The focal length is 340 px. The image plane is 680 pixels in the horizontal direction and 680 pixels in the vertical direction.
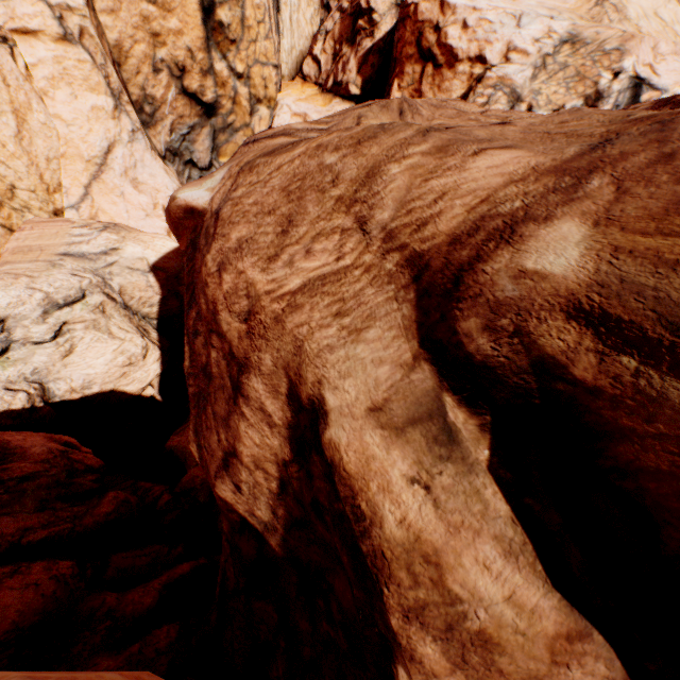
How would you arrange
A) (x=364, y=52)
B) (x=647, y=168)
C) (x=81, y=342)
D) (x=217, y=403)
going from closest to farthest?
(x=647, y=168) < (x=217, y=403) < (x=81, y=342) < (x=364, y=52)

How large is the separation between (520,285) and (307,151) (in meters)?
4.14

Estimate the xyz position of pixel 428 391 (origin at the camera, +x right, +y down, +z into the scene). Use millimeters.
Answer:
(1062, 617, 4070)

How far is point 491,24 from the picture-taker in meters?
18.7

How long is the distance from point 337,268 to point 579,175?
329 cm

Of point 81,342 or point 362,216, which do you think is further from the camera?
point 81,342

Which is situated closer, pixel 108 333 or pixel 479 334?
pixel 479 334

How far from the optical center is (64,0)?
1476cm

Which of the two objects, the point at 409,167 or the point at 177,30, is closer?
the point at 409,167

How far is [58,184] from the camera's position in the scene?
15625 mm

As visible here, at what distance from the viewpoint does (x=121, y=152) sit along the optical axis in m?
16.9

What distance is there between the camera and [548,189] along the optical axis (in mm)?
4230

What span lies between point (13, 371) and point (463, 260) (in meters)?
14.5

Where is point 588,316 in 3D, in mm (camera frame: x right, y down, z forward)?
(2210, -213, 3029)

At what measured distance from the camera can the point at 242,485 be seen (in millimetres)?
5992

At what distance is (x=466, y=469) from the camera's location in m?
3.77

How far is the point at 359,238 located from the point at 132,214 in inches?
667

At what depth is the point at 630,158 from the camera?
13.7 feet

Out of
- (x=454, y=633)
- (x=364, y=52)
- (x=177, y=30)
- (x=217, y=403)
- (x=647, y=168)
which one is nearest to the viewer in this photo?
(x=454, y=633)

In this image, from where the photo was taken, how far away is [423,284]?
14.1 feet

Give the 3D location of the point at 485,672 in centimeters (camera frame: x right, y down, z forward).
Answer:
(140, 320, 328)

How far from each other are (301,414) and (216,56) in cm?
2612

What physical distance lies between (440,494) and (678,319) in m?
2.62
